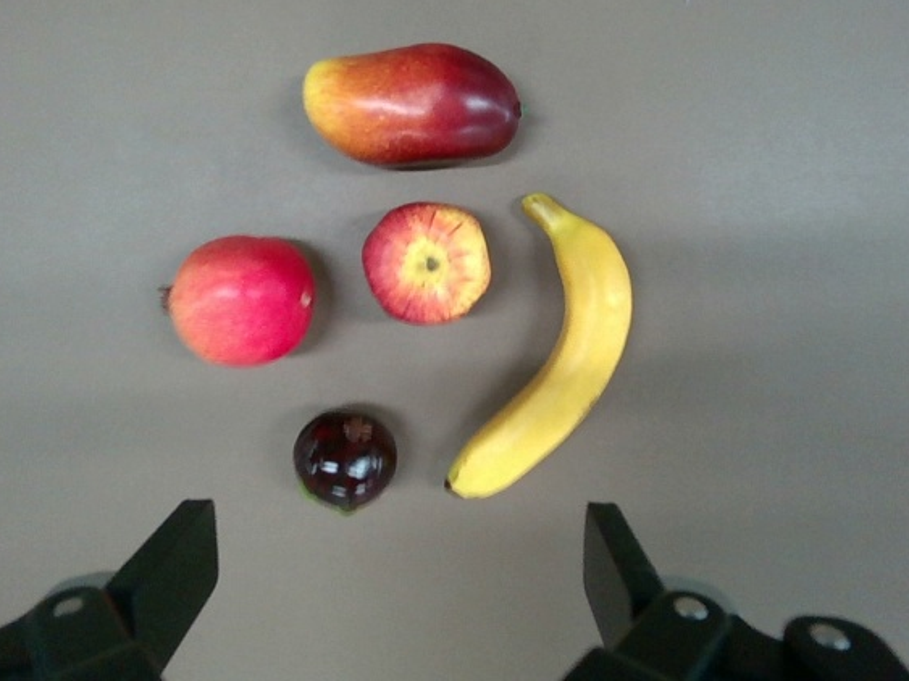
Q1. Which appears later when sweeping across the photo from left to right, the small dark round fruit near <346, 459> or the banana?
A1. The banana.

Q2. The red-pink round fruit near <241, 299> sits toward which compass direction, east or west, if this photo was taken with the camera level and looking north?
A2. West.

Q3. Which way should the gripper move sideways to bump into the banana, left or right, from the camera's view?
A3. Right.

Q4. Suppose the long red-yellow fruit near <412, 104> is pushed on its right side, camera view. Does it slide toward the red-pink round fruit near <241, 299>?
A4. Yes.

